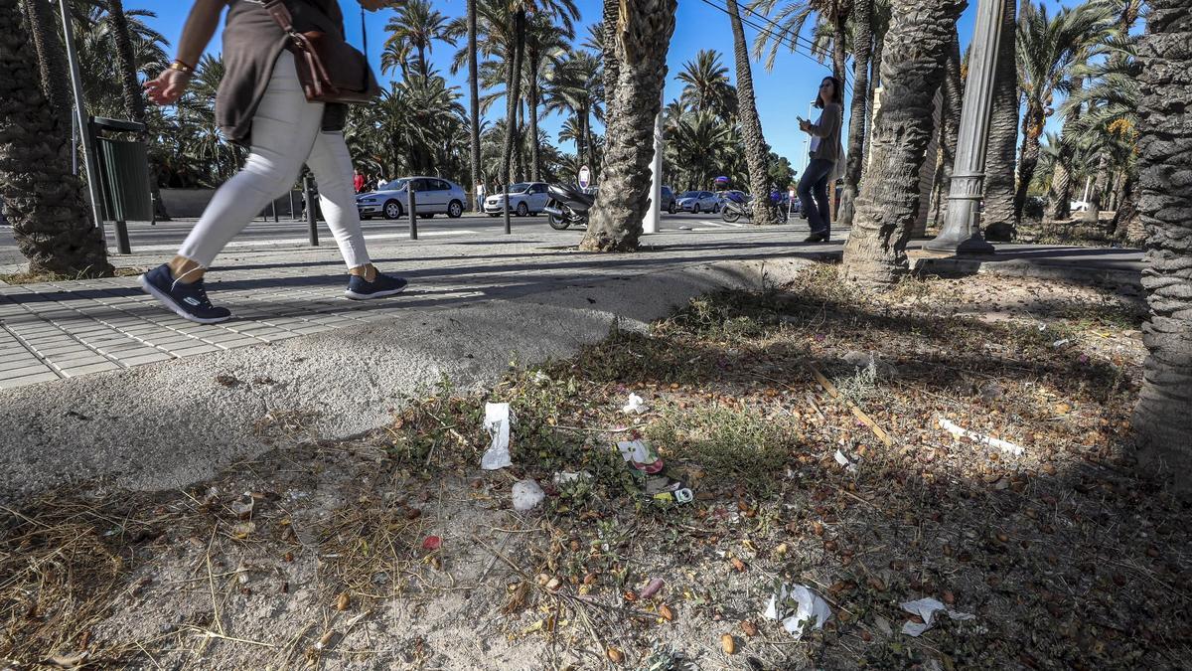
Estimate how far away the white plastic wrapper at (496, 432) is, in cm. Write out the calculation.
Edge pixels: (496, 402), (495, 470)
Actual size: about 24.7 cm
Size in the image = sqrt((496 - 495)^2 + (470 - 402)^2) = 68 px
Focal length: about 620 px
Distance = focal length * actual size / size in the image = 620 * 24.7 / 68 = 225.2 cm
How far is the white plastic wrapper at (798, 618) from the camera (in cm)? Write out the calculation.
Edge pixels: (773, 594), (821, 628)
Actual size: about 17.0 cm
Size in the image = sqrt((821 - 773)^2 + (628 - 594)^2) = 59 px
Distance = focal length * actual size / size in the image = 620 * 17.0 / 59 = 178.6 cm
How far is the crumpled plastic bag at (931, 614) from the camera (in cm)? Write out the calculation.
Edge pixels: (901, 632), (974, 615)
Actual size: about 22.1 cm
Size in the image = sqrt((974 - 901)^2 + (632 - 615)^2) = 75 px
Distance = focal length * actual size / size in the image = 620 * 22.1 / 75 = 182.7 cm
